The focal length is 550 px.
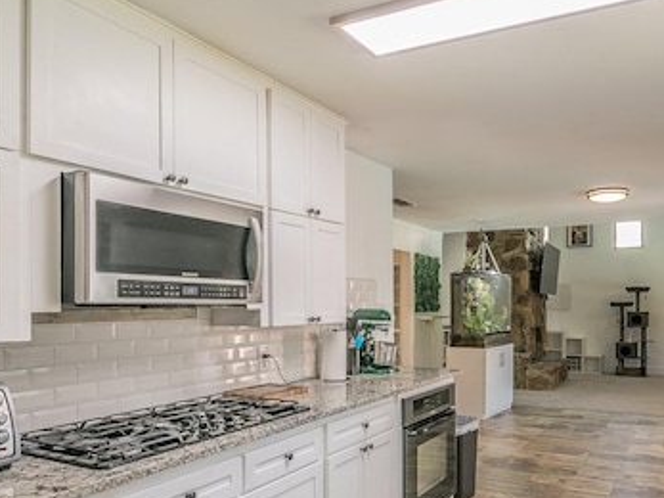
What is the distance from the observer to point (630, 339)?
9724 millimetres

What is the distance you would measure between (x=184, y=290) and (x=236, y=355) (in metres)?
0.82

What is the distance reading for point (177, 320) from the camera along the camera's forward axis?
8.54 feet

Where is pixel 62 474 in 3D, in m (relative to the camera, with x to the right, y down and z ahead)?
(-0.72, 0.62, 1.60)

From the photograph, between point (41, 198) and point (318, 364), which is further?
point (318, 364)

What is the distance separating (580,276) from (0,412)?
417 inches

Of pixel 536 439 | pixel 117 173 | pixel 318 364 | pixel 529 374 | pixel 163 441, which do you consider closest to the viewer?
pixel 163 441

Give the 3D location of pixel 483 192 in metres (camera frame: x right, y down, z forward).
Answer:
(1.47, -0.54, 5.18)

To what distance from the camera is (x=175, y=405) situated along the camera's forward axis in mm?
2503

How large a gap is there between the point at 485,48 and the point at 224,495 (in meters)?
1.98

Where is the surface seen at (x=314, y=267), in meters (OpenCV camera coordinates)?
(-0.07, 0.11, 2.99)

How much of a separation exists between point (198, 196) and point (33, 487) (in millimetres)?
1221

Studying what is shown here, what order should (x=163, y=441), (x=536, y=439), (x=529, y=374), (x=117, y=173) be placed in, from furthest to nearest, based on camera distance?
1. (x=529, y=374)
2. (x=536, y=439)
3. (x=117, y=173)
4. (x=163, y=441)

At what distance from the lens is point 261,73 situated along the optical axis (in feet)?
9.04

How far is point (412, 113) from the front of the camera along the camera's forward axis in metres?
3.14

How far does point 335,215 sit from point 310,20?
46.3 inches

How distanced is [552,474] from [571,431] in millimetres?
1516

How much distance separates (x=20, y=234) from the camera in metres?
1.86

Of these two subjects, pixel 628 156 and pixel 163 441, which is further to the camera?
pixel 628 156

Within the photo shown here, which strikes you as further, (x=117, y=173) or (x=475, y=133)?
(x=475, y=133)

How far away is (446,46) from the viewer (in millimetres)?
2308

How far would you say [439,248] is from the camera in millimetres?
8899

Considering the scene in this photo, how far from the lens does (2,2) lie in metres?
1.91
